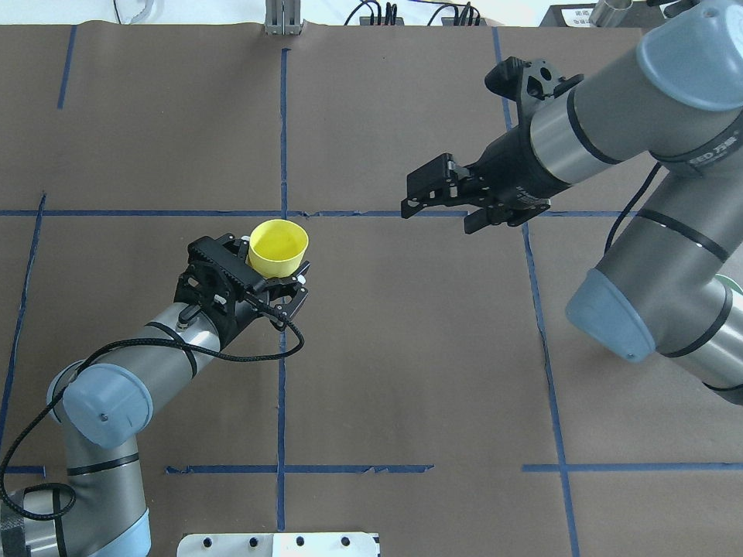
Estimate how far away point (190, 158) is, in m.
0.937
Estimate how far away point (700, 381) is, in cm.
80.6
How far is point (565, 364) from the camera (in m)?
0.814
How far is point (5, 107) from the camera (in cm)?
97.2
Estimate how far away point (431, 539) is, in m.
0.729
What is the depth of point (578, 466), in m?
0.763
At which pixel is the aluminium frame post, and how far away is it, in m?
(282, 17), 0.992 m
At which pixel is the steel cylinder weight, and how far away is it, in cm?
(605, 13), 107.7 cm
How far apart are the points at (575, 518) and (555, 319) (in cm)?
28.1
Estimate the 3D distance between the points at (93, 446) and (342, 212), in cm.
52.7
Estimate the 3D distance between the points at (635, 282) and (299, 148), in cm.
62.1
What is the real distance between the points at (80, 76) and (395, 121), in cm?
57.5
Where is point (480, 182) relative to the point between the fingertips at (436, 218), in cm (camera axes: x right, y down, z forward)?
1.6, -2.4, -10.5
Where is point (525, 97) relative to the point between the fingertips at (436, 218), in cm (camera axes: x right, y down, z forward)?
4.5, -9.5, -14.2
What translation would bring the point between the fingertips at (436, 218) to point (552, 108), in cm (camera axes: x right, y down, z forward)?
5.1, -7.3, -18.2
